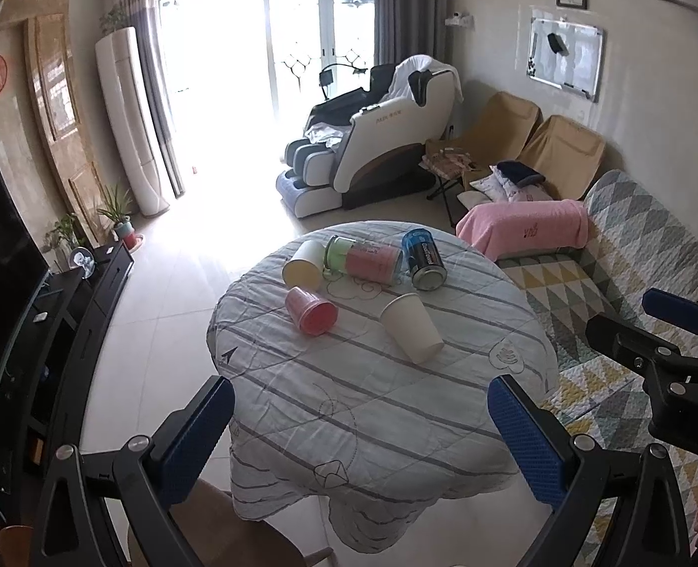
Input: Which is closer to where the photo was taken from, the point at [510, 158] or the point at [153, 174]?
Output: the point at [510, 158]
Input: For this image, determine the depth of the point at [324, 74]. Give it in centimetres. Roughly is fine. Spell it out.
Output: one hundred ninety centimetres
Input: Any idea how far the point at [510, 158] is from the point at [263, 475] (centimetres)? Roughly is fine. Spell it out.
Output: two hundred three centimetres
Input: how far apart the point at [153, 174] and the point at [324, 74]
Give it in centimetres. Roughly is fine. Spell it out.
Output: one hundred sixty-two centimetres
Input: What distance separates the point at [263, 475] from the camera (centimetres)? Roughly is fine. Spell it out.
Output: thirty-eight centimetres
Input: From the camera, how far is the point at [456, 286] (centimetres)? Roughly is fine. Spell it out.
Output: fifty-five centimetres
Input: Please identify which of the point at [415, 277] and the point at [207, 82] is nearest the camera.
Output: the point at [415, 277]
